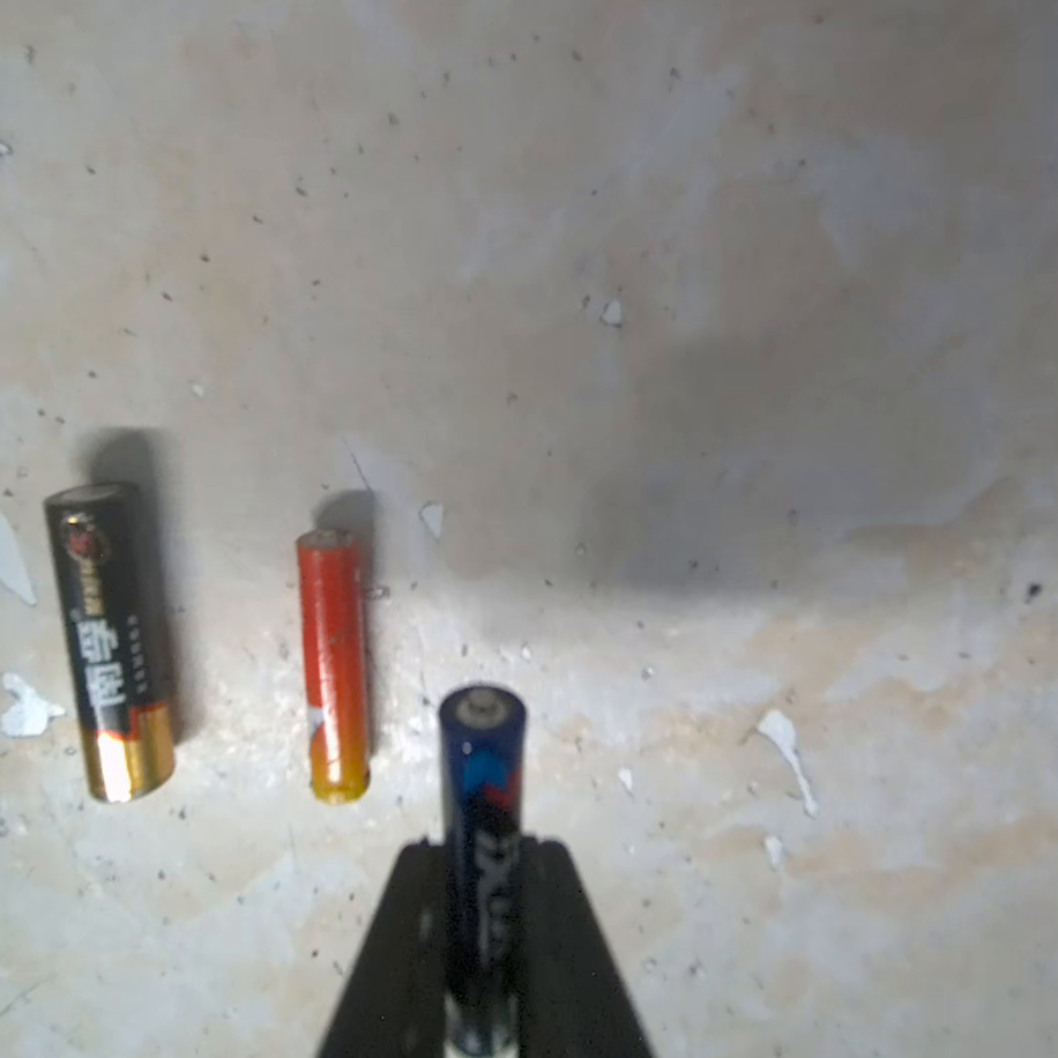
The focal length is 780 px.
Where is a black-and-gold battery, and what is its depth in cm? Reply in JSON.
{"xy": [111, 641], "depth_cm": 12.4}
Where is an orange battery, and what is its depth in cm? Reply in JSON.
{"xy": [336, 664], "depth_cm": 12.7}
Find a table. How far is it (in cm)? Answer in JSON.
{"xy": [879, 370], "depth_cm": 12.4}
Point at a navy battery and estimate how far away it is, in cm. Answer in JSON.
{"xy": [481, 762], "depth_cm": 8.4}
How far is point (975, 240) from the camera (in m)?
0.120
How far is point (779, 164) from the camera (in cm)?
12.0
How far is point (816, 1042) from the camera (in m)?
0.147
